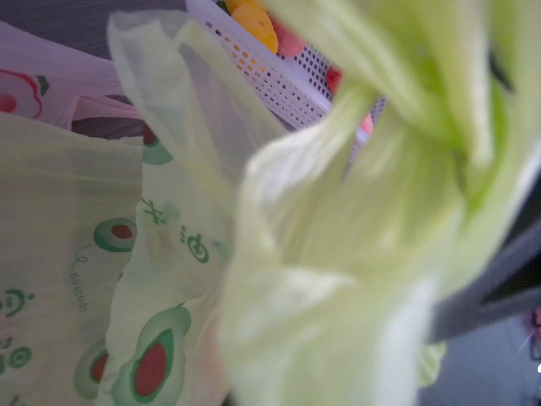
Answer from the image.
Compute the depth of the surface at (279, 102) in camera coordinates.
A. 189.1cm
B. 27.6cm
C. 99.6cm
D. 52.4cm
B
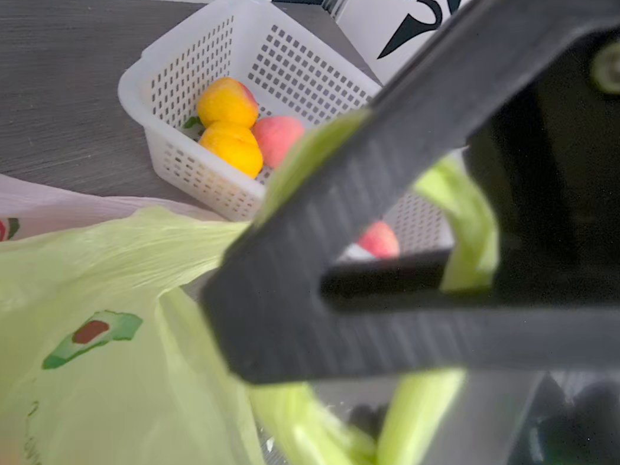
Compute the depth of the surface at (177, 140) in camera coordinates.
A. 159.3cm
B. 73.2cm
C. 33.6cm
C
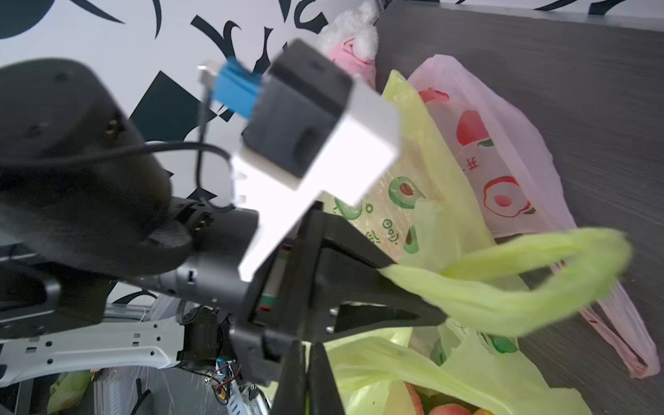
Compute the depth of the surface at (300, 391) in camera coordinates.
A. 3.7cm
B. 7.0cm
B
